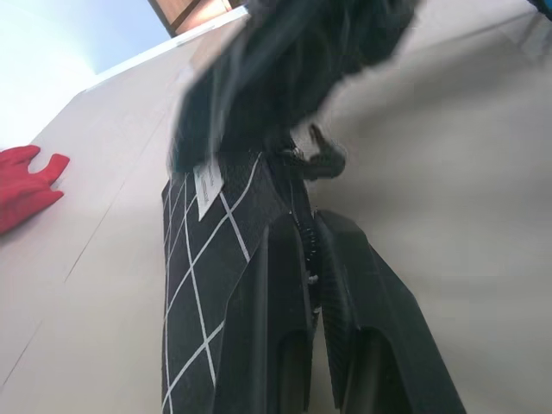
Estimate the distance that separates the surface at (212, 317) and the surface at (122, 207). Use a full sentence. A straight line from the surface at (212, 317) to the surface at (122, 207) would be 298 mm long.
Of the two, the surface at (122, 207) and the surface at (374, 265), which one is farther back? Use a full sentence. Looking at the surface at (122, 207) and the surface at (374, 265), the one further back is the surface at (122, 207).
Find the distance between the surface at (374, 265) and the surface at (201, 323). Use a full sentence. The surface at (201, 323) lies at a distance from the surface at (374, 265) of about 87 mm.
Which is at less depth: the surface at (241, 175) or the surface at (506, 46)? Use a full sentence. In this photo, of the surface at (241, 175) and the surface at (506, 46), the one closer to the camera is the surface at (241, 175).
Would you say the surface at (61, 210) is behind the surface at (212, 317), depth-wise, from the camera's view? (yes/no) Yes
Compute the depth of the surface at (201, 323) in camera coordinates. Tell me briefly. The surface at (201, 323) is at a depth of 133 mm.
